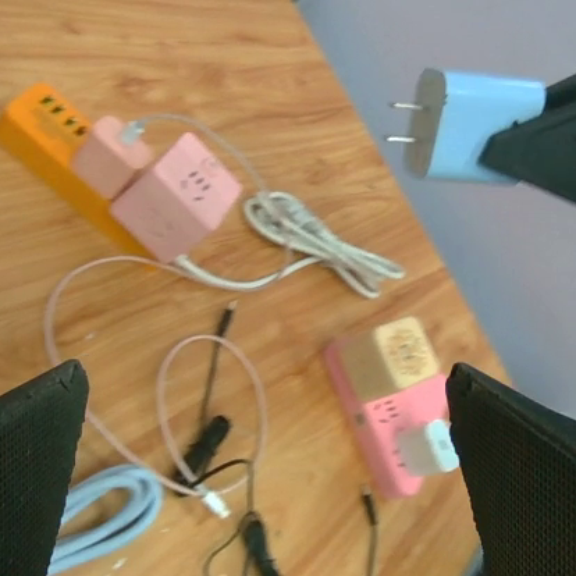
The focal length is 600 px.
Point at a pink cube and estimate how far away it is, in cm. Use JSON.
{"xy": [176, 202], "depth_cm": 40.7}
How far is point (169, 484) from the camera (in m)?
0.388
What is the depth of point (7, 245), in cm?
40.9
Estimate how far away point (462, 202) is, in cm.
81.9
